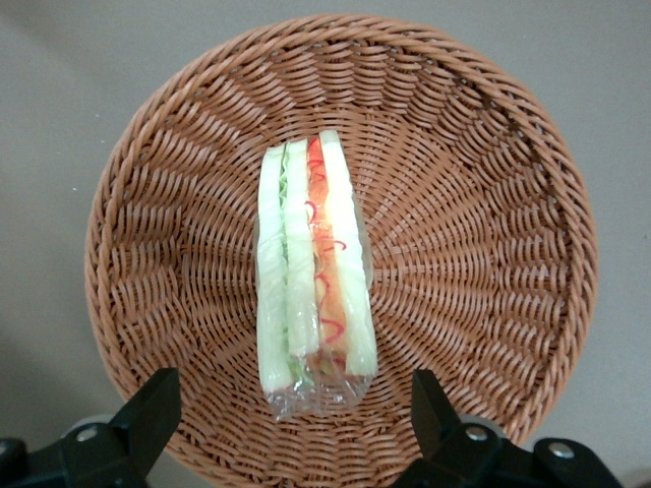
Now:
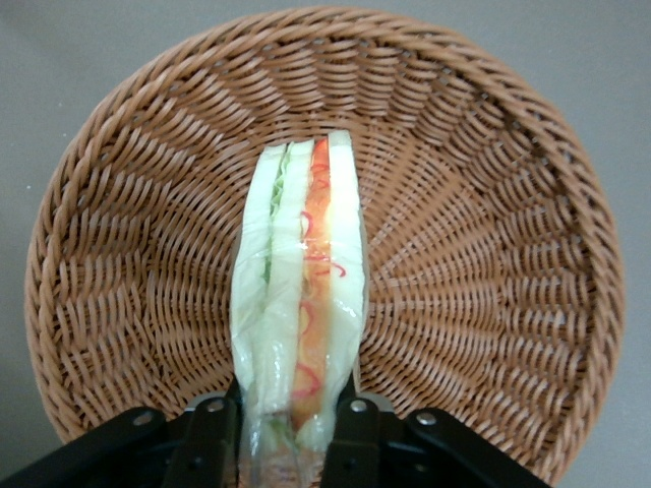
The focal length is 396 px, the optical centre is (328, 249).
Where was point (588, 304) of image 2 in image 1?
[566, 256]
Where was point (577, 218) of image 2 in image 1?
[551, 181]
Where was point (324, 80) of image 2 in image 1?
[325, 78]
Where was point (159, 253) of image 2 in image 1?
[191, 238]
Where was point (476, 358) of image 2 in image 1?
[474, 314]
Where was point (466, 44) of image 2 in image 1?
[444, 38]
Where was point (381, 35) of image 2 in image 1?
[371, 35]
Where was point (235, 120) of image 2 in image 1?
[250, 118]
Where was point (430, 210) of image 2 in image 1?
[425, 185]
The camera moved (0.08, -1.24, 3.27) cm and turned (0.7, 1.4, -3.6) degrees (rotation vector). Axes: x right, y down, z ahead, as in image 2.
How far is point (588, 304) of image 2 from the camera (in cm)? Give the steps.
Match in image 1: (566, 256)
Lens distortion: small
With the camera's turn undone = (566, 256) rotated by (-0.7, -1.4, 3.6) degrees = (552, 275)
Disparity in x = 552 − 588 = -36 px
Pixels from centre = 552 − 328 = 224 px
Depth = (focal length × move right − pixels from centre × move ahead) / disparity = (396 × 0.08 − 224 × 3.27) / (-36) = (31.68 − 732.48) / (-36) = -700.8 / (-36) = 19.5 cm
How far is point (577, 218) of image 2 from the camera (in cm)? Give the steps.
Match in image 1: (551, 181)
Lens distortion: small
With the camera's turn undone = (551, 181) rotated by (-0.7, -1.4, 3.6) degrees = (542, 200)
Disparity in x = 542 − 577 = -35 px
Pixels from centre = 542 − 328 = 214 px
Depth = (focal length × move right − pixels from centre × move ahead) / disparity = (396 × 0.08 − 214 × 3.27) / (-35) = (31.68 − 699.78) / (-35) = -668.1 / (-35) = 19.1 cm
